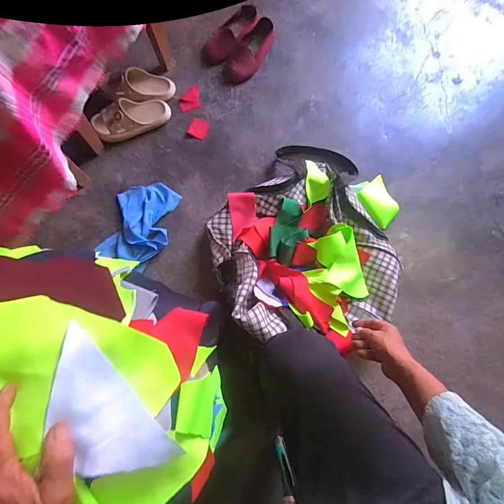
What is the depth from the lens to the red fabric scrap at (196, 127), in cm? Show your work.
Edges: (200, 118), (194, 138)
Real size across the line of sight ~ 5.9 cm
Size in pixels = sqrt((200 - 194)**2 + (138 - 118)**2) = 21 px
Focal length ~ 330 px
Distance = focal length * real size / size in pixels = 330 * 5.9 / 21 = 92.7 cm
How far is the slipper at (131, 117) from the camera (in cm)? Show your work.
Edges: (95, 131), (166, 102)
Real size across the line of sight ~ 21.2 cm
Size in pixels = sqrt((166 - 95)**2 + (131 - 102)**2) = 77 px
Distance = focal length * real size / size in pixels = 330 * 21.2 / 77 = 90.9 cm
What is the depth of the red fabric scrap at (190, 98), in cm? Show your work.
Edges: (190, 86), (190, 111)
Real size across the line of sight ~ 7.2 cm
Size in pixels = 111 - 86 = 25 px
Distance = focal length * real size / size in pixels = 330 * 7.2 / 25 = 95.0 cm
